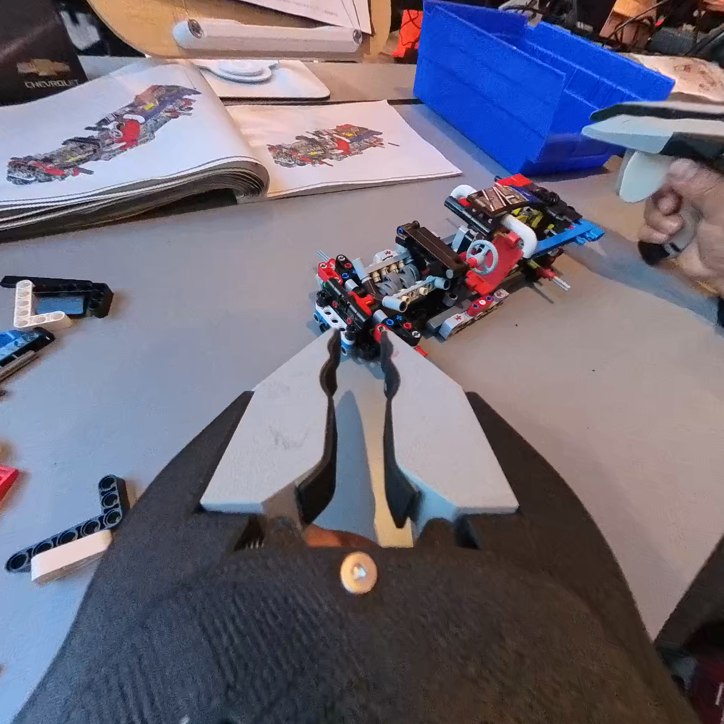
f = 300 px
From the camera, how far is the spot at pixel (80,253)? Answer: around 21.8 centimetres
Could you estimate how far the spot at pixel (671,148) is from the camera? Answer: around 23.7 centimetres
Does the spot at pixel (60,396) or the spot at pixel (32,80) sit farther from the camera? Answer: the spot at pixel (32,80)
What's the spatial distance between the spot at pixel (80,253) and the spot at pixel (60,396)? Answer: around 11.8 centimetres
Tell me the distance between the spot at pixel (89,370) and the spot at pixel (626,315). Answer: around 41.0 centimetres
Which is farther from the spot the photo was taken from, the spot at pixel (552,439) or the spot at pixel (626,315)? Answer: the spot at pixel (626,315)
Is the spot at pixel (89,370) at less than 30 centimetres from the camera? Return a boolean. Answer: true
